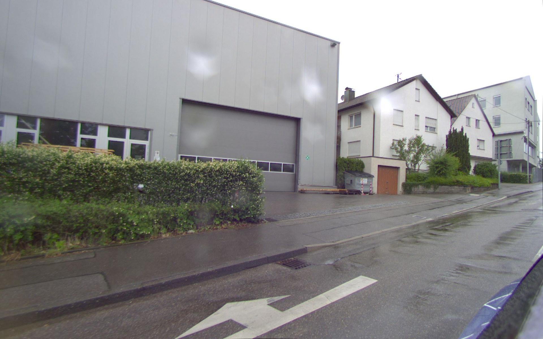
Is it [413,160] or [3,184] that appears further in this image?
[413,160]

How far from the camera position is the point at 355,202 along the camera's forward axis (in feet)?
41.6

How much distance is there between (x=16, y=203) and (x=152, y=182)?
2360mm

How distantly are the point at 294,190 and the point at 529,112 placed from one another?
49767mm

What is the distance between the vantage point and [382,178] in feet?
70.8

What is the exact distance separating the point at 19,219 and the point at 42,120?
14660 millimetres

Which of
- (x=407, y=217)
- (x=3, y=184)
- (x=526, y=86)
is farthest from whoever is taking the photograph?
(x=526, y=86)

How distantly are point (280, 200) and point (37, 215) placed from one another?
28.7 ft

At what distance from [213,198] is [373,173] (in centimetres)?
1653

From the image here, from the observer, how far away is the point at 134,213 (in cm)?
552

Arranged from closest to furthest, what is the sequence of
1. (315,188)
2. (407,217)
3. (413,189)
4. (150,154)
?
(407,217)
(150,154)
(315,188)
(413,189)

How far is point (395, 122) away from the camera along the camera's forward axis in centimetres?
2562

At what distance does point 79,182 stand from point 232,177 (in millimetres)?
3282

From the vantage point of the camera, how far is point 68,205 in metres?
5.87

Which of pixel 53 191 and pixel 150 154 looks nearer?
pixel 53 191

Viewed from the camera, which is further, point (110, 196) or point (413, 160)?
point (413, 160)

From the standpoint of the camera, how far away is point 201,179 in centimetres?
677

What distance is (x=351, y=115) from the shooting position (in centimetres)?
2884

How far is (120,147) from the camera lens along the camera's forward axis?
1474 centimetres

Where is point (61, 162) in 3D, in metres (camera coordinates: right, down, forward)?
(-4.19, -0.08, 5.71)

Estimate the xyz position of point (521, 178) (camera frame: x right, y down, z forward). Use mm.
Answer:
(34998, 1689, 38657)

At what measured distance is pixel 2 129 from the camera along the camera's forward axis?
41.7ft

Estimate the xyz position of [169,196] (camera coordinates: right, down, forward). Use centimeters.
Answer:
(-237, 71, 676)
